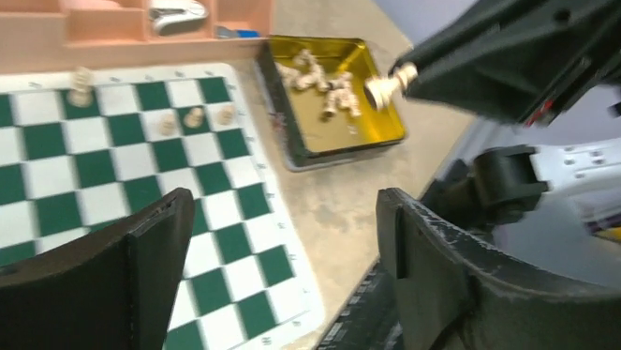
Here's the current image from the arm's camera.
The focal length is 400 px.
the pink organizer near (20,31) lateral offset relative to the gripper: 25 cm to the left
the board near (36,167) side-to-side offset relative to the gripper: 24 cm to the left
the gold tin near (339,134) separation from fingertips: 42 cm
end effector to the pink organizer axial: 22 cm
the board offset from the jaw tips along pointing direction: 14 cm
